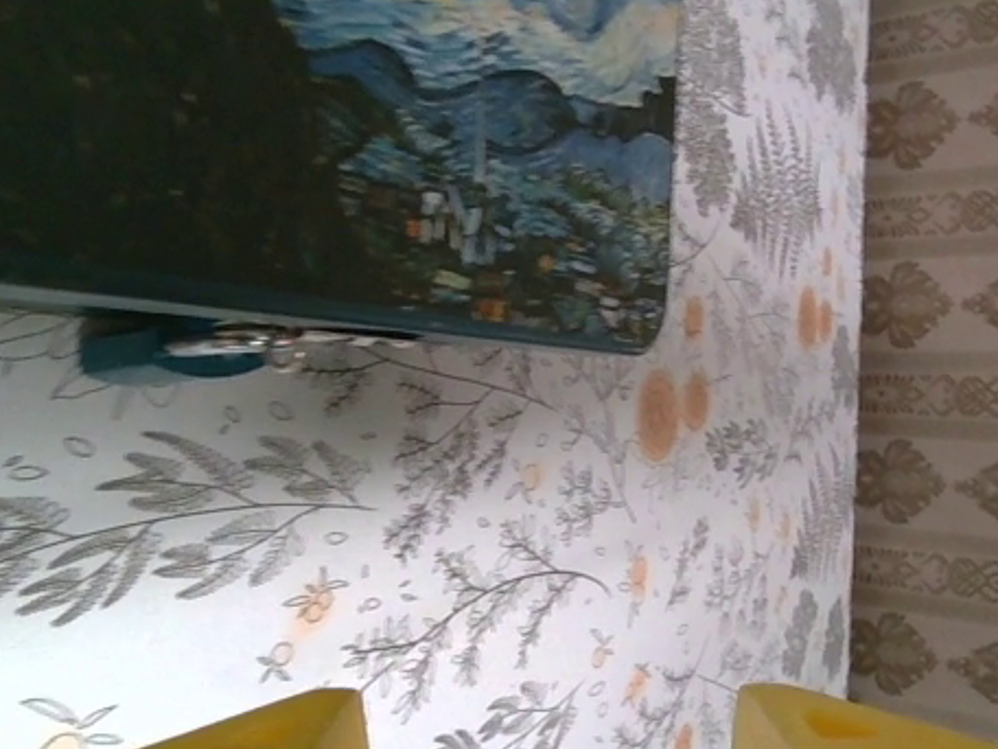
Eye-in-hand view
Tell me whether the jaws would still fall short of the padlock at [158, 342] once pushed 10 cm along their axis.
No
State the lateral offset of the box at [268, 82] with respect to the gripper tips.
3.5 cm to the left
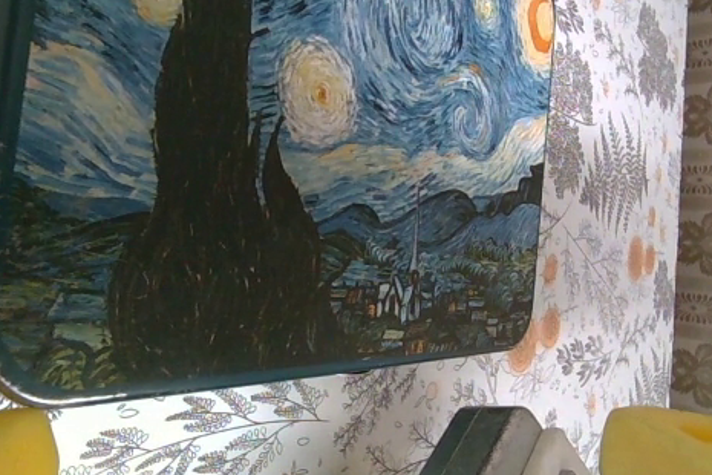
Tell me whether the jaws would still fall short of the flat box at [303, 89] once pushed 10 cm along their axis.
No
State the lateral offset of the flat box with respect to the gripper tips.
0.9 cm to the left
